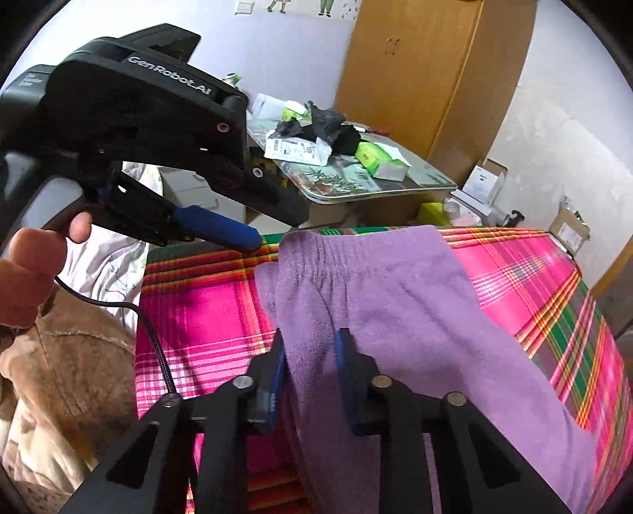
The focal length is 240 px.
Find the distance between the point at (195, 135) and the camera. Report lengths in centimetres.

7.1 centimetres

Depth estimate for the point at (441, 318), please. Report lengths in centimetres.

12.7 centimetres

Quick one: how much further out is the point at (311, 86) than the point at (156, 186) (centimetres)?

44.6 centimetres

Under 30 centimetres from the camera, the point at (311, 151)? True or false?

false

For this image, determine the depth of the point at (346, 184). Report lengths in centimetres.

52.4 centimetres

